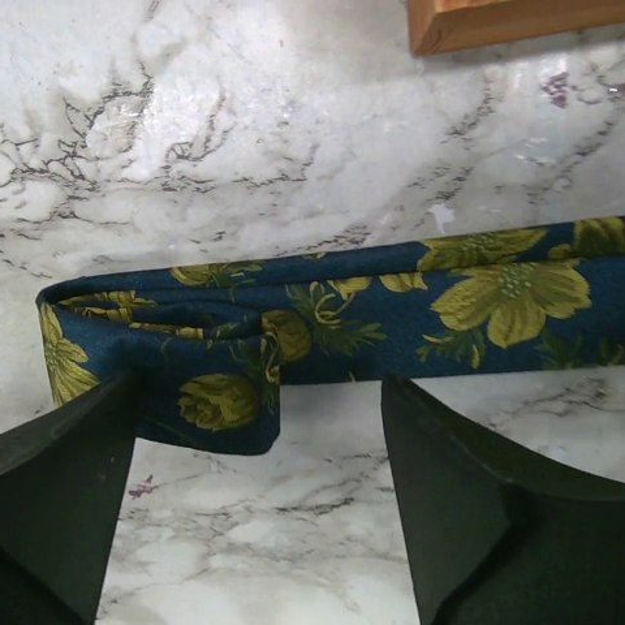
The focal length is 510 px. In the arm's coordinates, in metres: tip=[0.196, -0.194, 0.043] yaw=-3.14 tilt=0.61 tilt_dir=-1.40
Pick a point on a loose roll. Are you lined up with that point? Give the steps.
Loose roll: at (142, 344)
Going straight down, the gripper lands at: (259, 383)
Offset right in the picture ~ -0.031 m
Offset up in the picture ~ 0.014 m
Picture right, in the arm's axes = (cos(yaw), sin(yaw)) = (cos(-3.14), sin(-3.14)) = (-1.000, -0.002)
Picture up, in the arm's axes = (-sin(yaw), cos(yaw)) = (0.002, -1.000)
Move = offset right * picture right + offset up * picture up = -0.031 * (-1.000, -0.002) + 0.014 * (0.002, -1.000) = (0.031, -0.014) m
New position = tip + move = (0.196, -0.194) + (0.031, -0.014) = (0.227, -0.208) m
Length of the move = sqrt(0.031**2 + (-0.014)**2) = 0.034 m
Lined up (within 0.02 m)? 0.034 >= 0.02, so no
